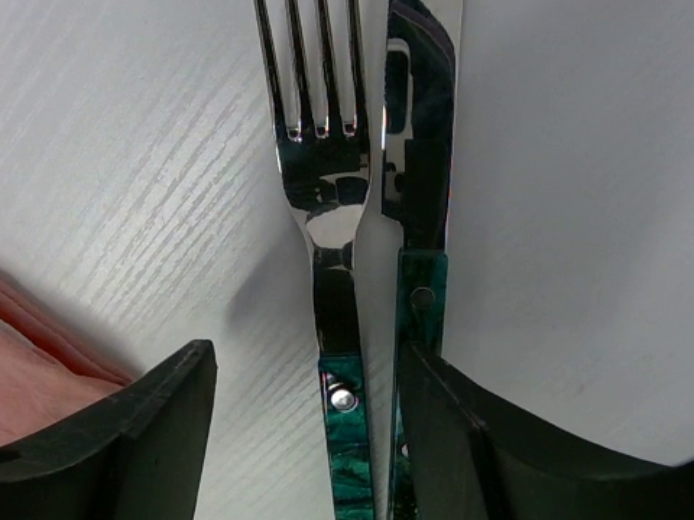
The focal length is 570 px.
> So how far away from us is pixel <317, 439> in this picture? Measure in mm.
Roughly 168mm from the viewpoint.
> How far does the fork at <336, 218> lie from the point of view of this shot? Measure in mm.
About 148mm.
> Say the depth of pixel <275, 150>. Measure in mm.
It's about 145mm away.
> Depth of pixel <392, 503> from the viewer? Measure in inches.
The depth is 6.6in.
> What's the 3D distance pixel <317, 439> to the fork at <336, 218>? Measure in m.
About 0.068m.
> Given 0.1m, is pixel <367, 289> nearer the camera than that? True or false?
false
